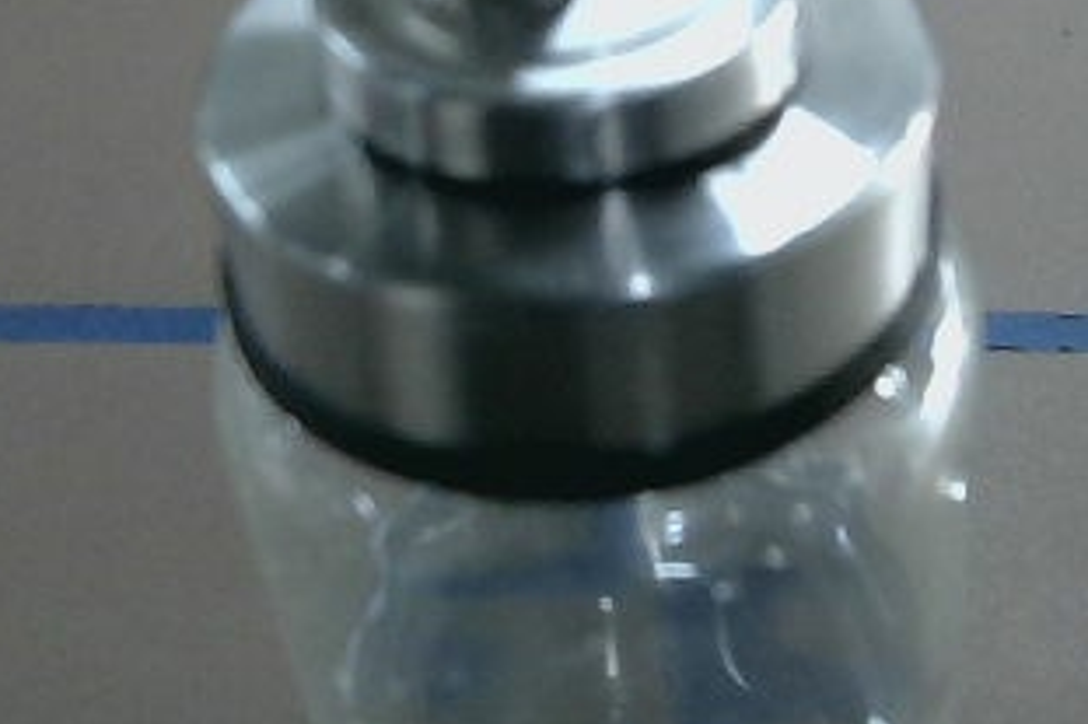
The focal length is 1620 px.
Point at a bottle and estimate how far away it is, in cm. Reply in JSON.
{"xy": [599, 348], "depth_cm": 9.7}
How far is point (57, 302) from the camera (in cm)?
32.9
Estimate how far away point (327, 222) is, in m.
0.100
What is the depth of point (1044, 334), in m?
0.317
